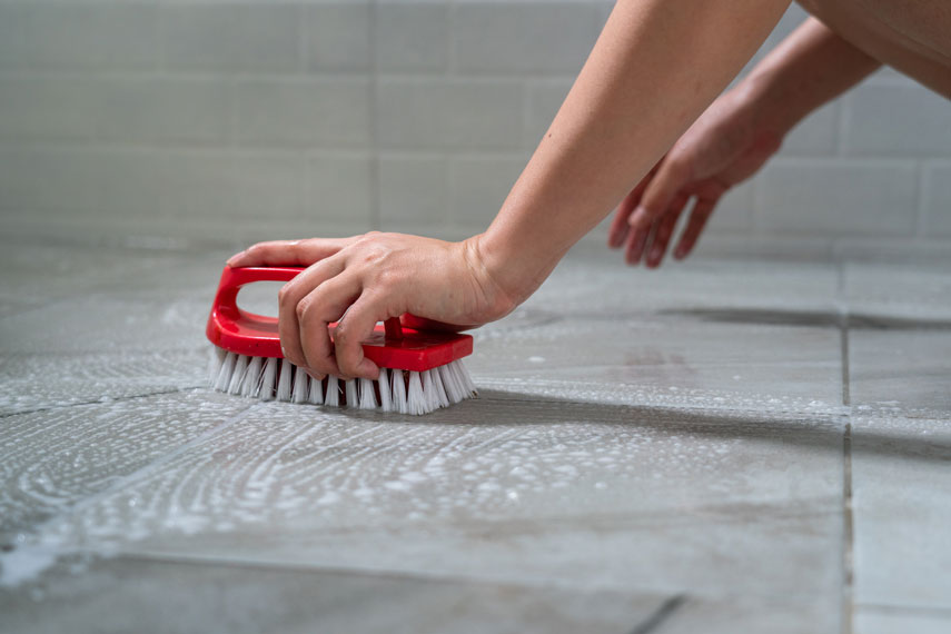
**Question:** Measure the scrub brush seen at [279, 378] for me, longest side. (Unit: centimeters) Just the number.
**Answer:** 15.0

**Question:** What is the distance between the camera and the scrub brush seen at [279, 378], in centimeters? Just the number.
**Answer:** 85.7

**Question:** How far should the jaws open to grab the scrub brush seen at [279, 378], in centimeters? Just the number.
**Answer:** 7.4

